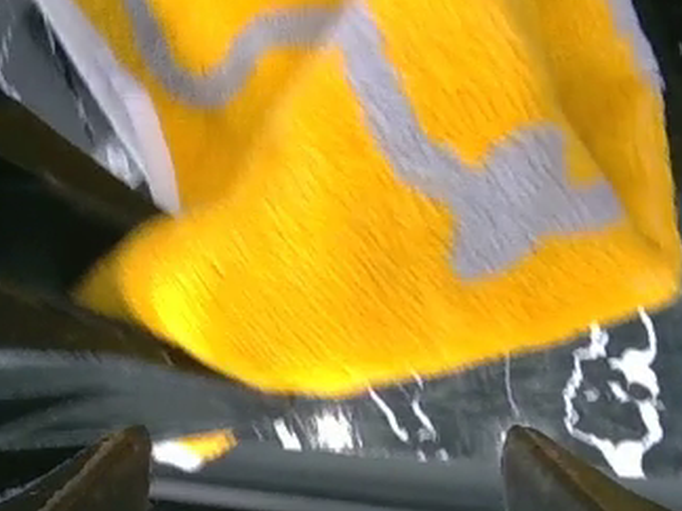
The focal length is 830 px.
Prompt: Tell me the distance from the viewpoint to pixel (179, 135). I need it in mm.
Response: 206

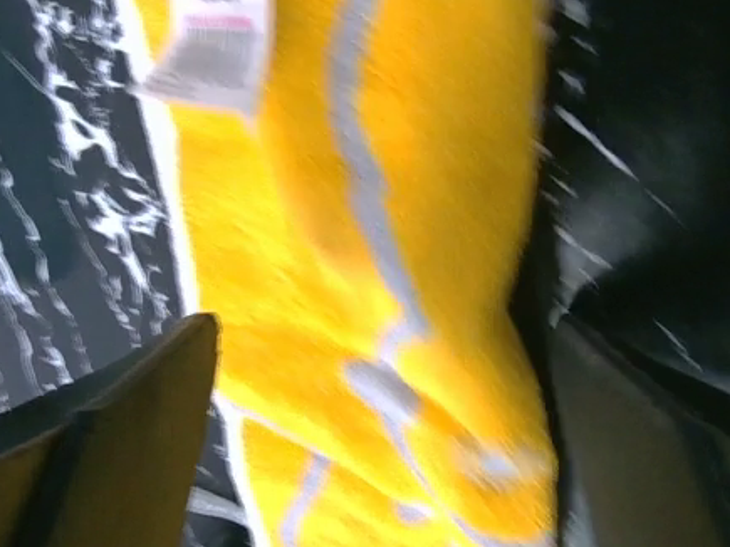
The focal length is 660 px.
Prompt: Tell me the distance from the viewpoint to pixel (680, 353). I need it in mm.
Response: 138

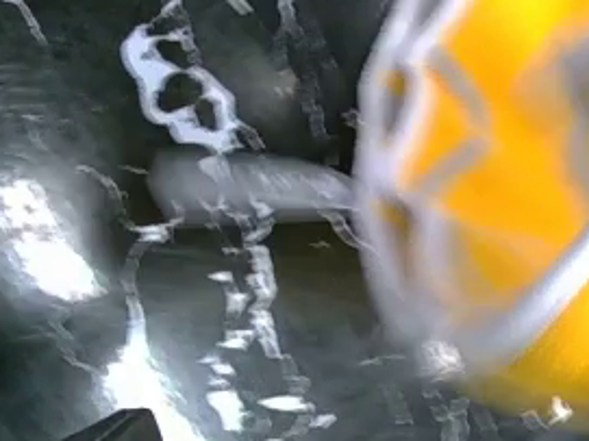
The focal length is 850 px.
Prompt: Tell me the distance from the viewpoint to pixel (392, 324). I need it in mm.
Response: 302

